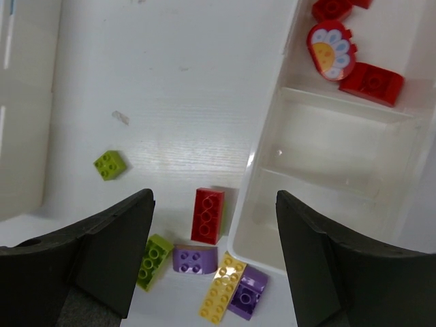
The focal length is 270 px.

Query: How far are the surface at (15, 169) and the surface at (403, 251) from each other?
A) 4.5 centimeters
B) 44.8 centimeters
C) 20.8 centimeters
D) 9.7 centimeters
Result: B
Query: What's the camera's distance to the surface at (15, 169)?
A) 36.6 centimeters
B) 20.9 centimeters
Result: A
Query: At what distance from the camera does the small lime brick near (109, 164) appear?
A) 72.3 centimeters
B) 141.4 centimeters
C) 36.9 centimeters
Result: C
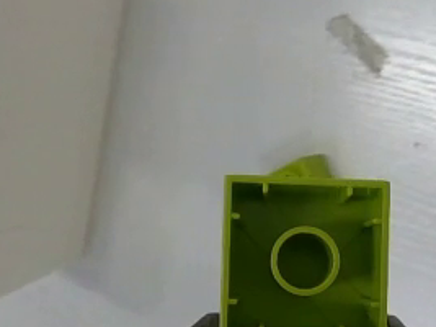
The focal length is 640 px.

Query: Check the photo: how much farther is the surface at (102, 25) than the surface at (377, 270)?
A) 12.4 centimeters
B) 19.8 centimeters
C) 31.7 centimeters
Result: B
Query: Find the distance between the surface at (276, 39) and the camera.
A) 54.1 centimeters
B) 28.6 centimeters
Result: B
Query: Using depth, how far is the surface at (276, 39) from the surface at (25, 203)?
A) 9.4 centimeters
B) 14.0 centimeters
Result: B
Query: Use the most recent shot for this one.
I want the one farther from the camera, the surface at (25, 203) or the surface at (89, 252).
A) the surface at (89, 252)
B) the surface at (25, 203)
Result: A
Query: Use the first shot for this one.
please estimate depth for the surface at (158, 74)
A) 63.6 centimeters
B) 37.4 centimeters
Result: B
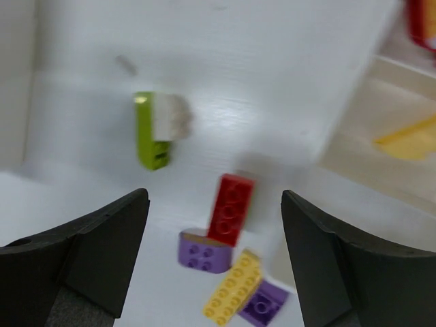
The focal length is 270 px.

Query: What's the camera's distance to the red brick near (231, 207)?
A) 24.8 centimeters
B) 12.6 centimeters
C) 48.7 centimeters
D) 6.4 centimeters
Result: A
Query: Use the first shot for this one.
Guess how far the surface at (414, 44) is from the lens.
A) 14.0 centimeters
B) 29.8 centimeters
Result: B
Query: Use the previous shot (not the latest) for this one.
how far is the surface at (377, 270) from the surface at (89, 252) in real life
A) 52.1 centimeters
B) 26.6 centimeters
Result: B
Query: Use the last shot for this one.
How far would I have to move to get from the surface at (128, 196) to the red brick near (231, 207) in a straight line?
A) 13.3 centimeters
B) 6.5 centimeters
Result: A
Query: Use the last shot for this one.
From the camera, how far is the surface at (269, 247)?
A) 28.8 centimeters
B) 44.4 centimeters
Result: A
